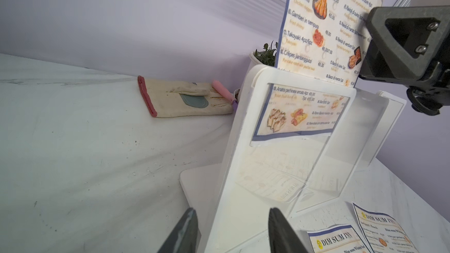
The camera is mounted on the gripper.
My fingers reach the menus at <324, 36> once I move 79 mm right, 79 mm up and 106 mm forward.
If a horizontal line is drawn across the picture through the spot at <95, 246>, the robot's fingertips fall above it.
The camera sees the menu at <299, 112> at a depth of 161 mm.
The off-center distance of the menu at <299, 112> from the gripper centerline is 59 mm right.
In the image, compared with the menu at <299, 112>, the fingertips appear lower.
